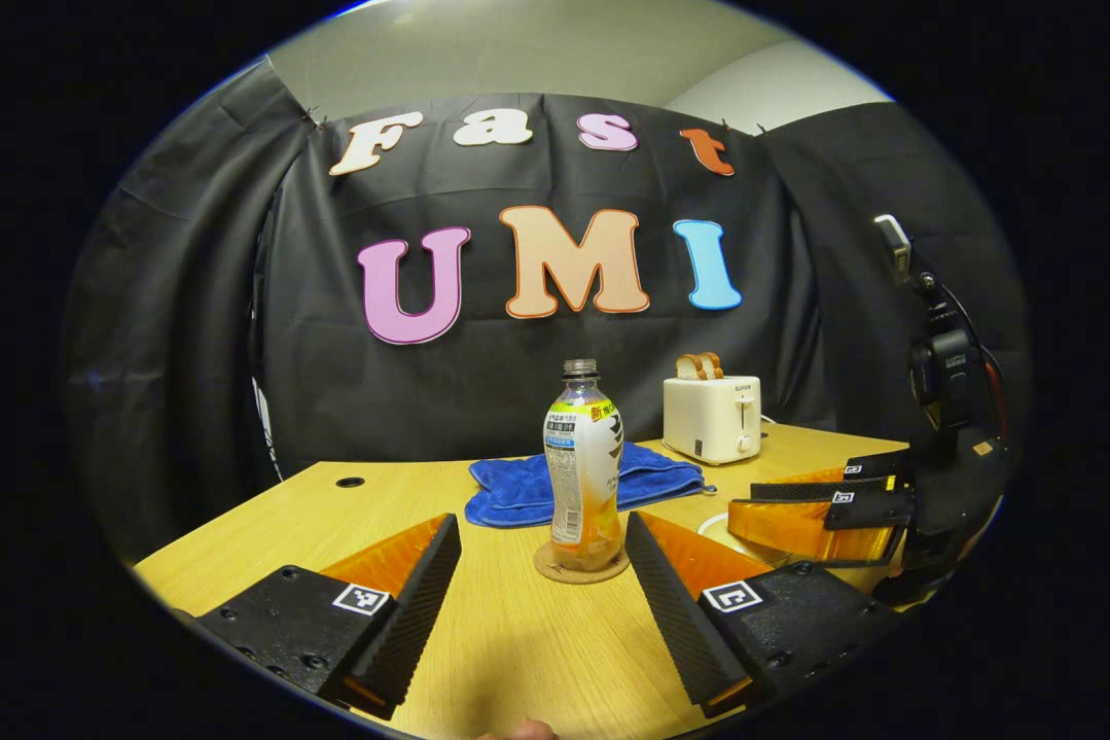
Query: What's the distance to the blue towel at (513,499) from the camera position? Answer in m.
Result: 0.397
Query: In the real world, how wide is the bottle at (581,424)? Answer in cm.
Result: 5.3
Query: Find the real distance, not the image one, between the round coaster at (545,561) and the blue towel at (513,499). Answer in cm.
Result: 13.3
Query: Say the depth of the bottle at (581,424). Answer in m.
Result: 0.224
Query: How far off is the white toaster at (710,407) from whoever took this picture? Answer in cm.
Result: 52.0
